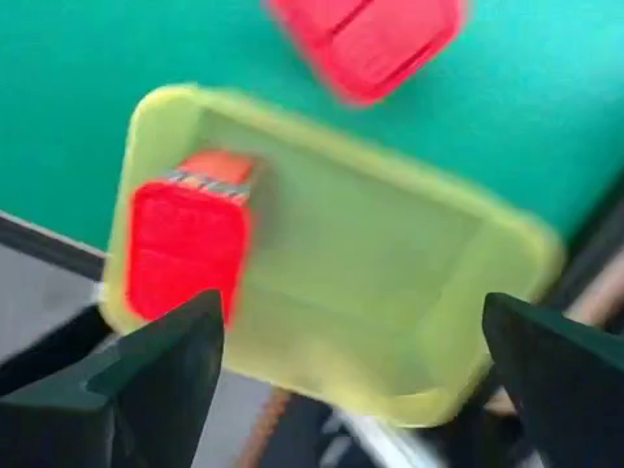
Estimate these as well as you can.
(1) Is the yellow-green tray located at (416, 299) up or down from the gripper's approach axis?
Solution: down
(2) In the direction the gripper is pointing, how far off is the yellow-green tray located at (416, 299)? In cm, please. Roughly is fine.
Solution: 13
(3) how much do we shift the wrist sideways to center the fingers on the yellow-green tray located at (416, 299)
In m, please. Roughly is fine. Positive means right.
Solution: +0.05
